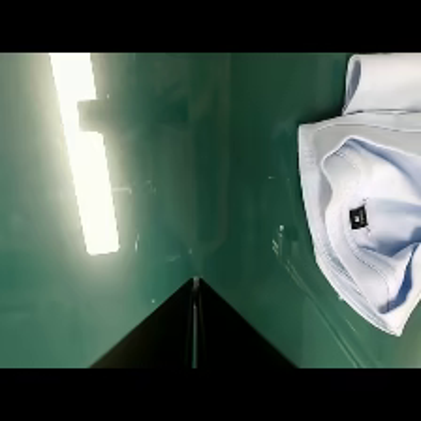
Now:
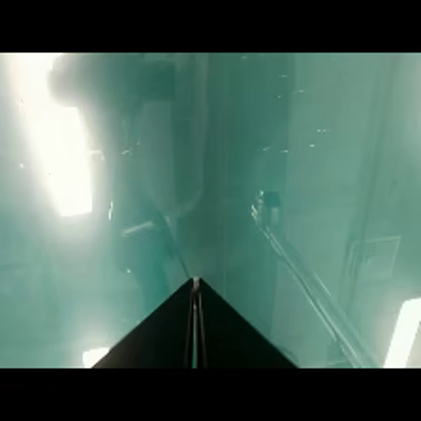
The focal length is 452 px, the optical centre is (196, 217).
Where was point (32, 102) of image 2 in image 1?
[71, 139]
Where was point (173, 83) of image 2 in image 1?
[190, 120]
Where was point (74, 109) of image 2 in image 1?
[105, 144]
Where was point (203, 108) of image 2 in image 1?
[217, 140]
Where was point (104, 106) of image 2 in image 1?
[131, 140]
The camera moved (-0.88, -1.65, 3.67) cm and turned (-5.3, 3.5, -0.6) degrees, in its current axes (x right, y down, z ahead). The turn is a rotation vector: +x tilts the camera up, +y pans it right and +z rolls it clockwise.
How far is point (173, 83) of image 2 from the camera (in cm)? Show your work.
Same point in image 1: (190, 120)
Lens distortion: small
With the camera's turn undone = (190, 120) rotated by (5.3, -3.5, 0.6) degrees = (163, 75)
Shift in x = 163 − 173 = -10 px
Pixels from centre = 163 − 196 = -33 px
Depth = (focal length × move right − pixels from centre × move ahead) / shift = (452 × (-0.88) − (-33) × 3.67) / (-10) = (-397.76 − (-121.11)) / (-10) = -276.65 / (-10) = 27.7 cm
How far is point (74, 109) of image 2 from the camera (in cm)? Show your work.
Same point in image 1: (105, 144)
Lens distortion: small
With the camera's turn undone = (105, 144) rotated by (5.3, -3.5, 0.6) degrees = (75, 98)
Shift in y = 98 − 109 = -11 px
Pixels from centre = 98 − 217 = -119 px
Depth = (focal length × move down − pixels from centre × move ahead) / shift = (452 × (-1.65) − (-119) × 3.67) / (-11) = (-745.8 − (-436.73)) / (-11) = -309.07 / (-11) = 28.1 cm
